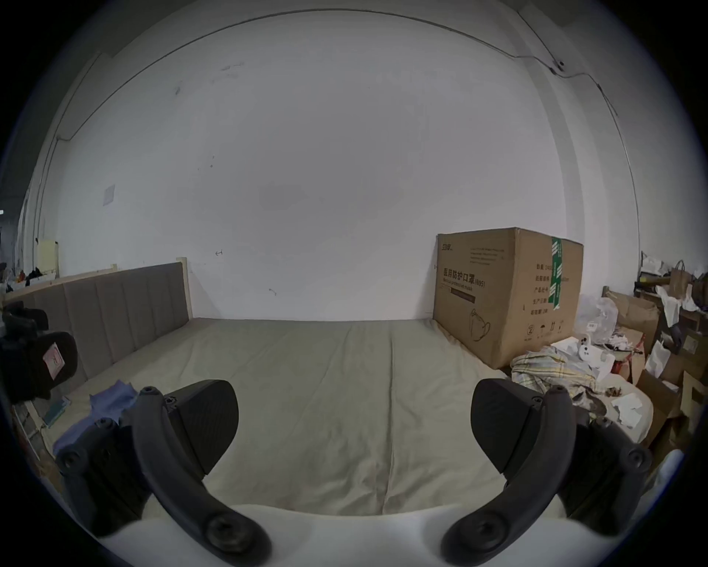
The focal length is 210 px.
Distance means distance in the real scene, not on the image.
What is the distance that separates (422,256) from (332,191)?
0.607 m

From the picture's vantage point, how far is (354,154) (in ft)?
3.292

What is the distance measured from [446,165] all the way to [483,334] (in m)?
0.954

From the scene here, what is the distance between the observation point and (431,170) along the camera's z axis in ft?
3.405

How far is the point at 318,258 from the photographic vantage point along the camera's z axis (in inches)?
42.85

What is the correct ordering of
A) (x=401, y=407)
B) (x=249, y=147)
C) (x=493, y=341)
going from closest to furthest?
(x=401, y=407) < (x=493, y=341) < (x=249, y=147)

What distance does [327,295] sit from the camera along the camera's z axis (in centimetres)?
112.3

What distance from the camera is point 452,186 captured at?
1.059 metres

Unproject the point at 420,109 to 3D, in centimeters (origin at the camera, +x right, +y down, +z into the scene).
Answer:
(41.3, -107.4, 95.4)

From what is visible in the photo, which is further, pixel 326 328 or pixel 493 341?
pixel 326 328

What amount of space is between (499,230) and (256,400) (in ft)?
3.043

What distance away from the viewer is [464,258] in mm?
853

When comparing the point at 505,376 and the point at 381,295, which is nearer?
the point at 505,376

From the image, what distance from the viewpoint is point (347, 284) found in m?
1.122

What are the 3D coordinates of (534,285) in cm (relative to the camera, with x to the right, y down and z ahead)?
(63.2, 0.4, 55.3)

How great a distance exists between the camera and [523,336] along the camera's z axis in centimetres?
58.2

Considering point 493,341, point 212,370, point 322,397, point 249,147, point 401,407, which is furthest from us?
point 249,147

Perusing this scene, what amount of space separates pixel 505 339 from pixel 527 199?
3.889 feet

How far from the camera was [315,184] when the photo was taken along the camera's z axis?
102.1cm

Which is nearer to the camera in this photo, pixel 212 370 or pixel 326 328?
pixel 212 370

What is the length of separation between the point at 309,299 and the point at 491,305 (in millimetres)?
877

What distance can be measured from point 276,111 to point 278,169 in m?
0.409

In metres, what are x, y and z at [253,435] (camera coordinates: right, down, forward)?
(-0.220, 0.330, 0.345)
